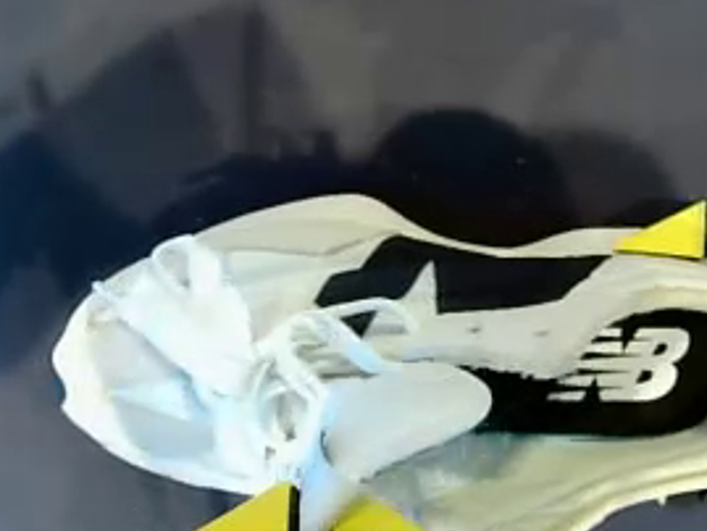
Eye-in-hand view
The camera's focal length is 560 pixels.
The camera sees the spot at x=653, y=193 at a depth of 8.7 in.
Seen from the camera, of the spot at x=190, y=474 and the spot at x=671, y=306 the further one is the spot at x=190, y=474.
Checking the spot at x=382, y=308 against the spot at x=80, y=203, the one with less depth is the spot at x=382, y=308.
A straight line from the spot at x=80, y=203 to the spot at x=653, y=193 would be 10.3 in long.
